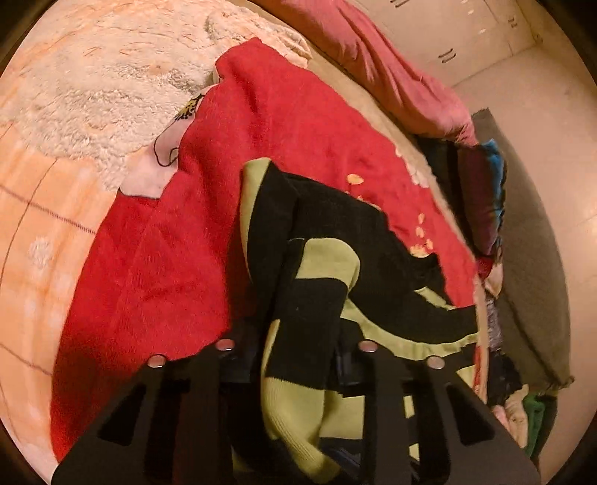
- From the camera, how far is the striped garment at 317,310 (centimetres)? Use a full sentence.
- The camera sees the striped garment at 317,310 at a depth of 8 centimetres.
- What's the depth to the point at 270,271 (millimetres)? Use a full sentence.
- In camera coordinates, the point at 270,271 has a depth of 102 millimetres.
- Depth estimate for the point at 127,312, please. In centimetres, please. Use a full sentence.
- From the lens, the point at 127,312 is about 8 centimetres away.
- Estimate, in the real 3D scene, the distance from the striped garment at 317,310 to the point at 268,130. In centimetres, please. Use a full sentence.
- Measured point to point, the striped garment at 317,310 and the point at 268,130 are 13 centimetres apart.
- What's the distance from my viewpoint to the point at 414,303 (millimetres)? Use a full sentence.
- From where the picture was taken, the point at 414,303 is about 202 millimetres away.
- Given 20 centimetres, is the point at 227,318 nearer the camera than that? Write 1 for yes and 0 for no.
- 1
